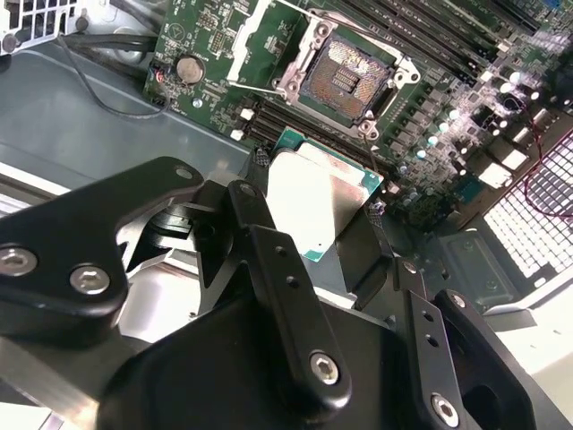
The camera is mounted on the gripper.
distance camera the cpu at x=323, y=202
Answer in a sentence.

The estimated depth of the cpu at x=323, y=202 from the camera is 15.1 cm.

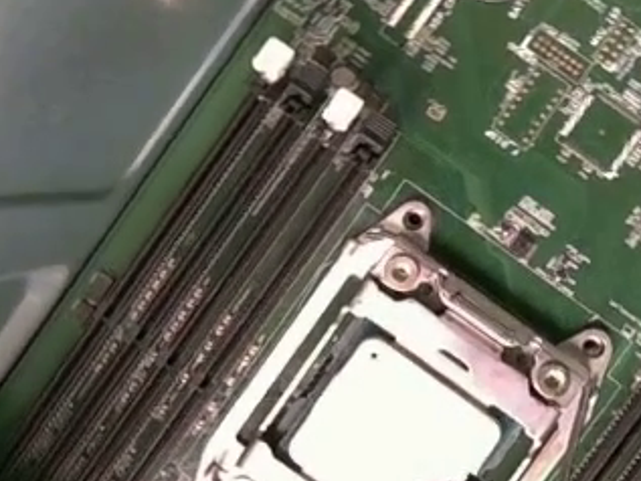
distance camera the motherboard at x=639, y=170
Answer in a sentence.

The estimated depth of the motherboard at x=639, y=170 from the camera is 19.5 cm.

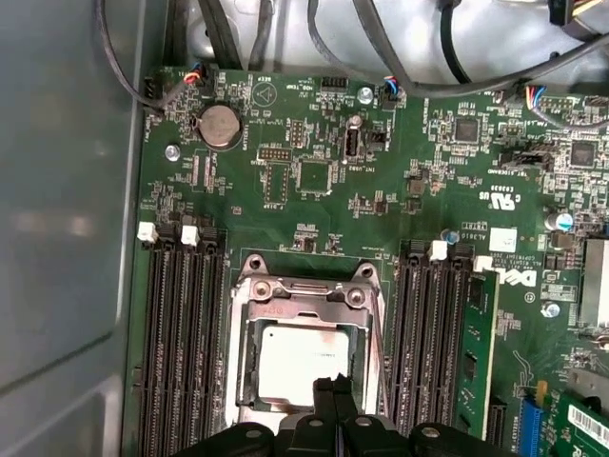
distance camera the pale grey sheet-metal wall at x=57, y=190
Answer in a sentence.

The estimated depth of the pale grey sheet-metal wall at x=57, y=190 from the camera is 13.5 cm.

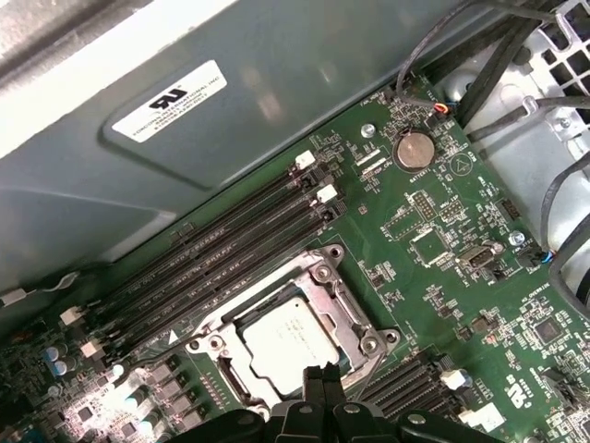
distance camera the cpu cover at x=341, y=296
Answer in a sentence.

The estimated depth of the cpu cover at x=341, y=296 from the camera is 19.5 cm.

